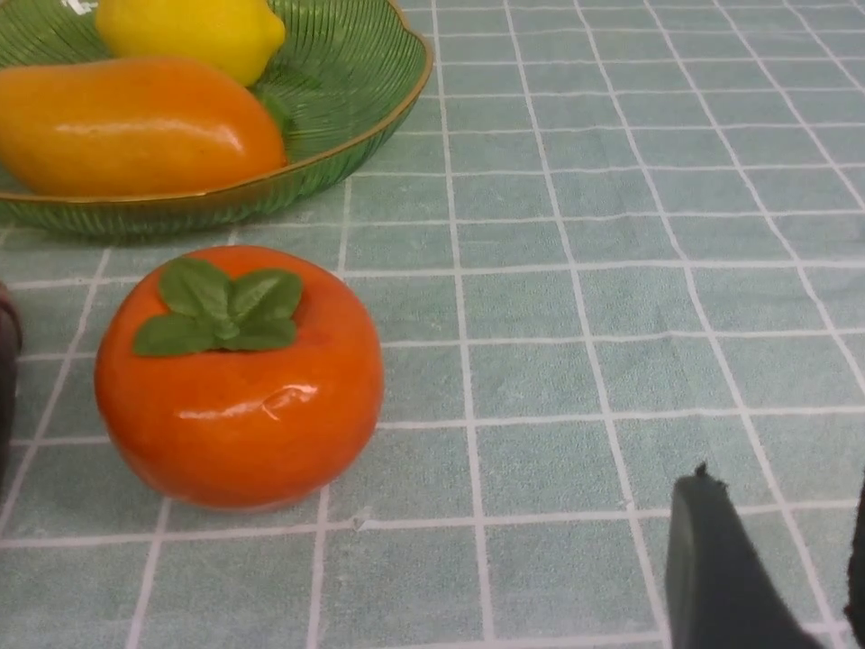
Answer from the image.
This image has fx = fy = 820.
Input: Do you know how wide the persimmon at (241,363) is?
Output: The persimmon at (241,363) has a width of 7.9 cm.
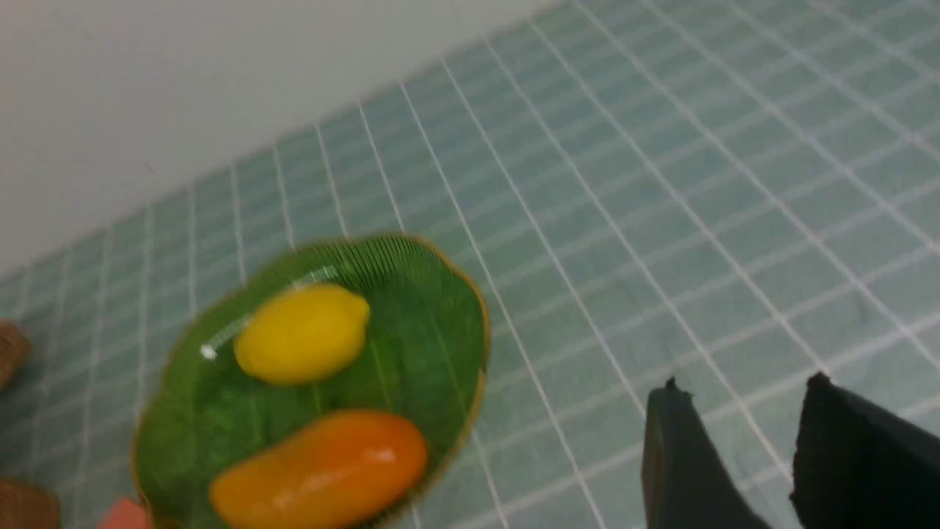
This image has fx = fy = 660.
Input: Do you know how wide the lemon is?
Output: The lemon has a width of 6.3 cm.
